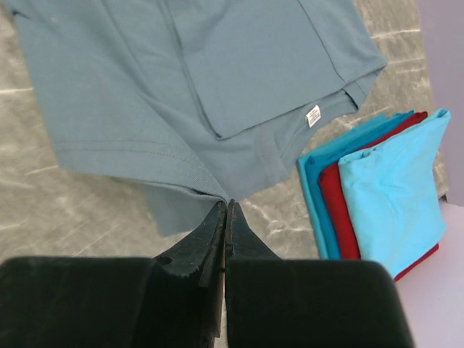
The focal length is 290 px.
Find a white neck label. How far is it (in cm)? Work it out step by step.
Pixel: (313, 115)
Endpoints: (307, 122), (320, 109)
Span in the image = sqrt((320 - 307)**2 + (122 - 109)**2) = 18 px
Real span ~ 2.6 cm
Distance from the camera = focal length * real span / span in the image = 290 * 2.6 / 18 = 41.9 cm
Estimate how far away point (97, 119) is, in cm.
22.9
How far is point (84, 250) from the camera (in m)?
0.308
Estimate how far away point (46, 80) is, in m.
0.243
